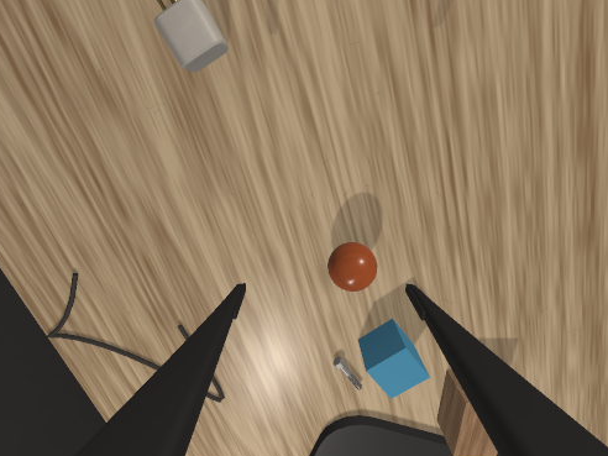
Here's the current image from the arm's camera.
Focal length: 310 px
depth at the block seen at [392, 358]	26.1 cm.
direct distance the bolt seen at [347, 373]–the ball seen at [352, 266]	13.6 cm.
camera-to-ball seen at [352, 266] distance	23.4 cm.
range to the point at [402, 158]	24.4 cm.
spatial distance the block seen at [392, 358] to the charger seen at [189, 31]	28.0 cm.
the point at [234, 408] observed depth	33.1 cm.
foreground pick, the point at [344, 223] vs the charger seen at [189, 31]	The charger seen at [189, 31].
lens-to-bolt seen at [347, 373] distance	30.7 cm.
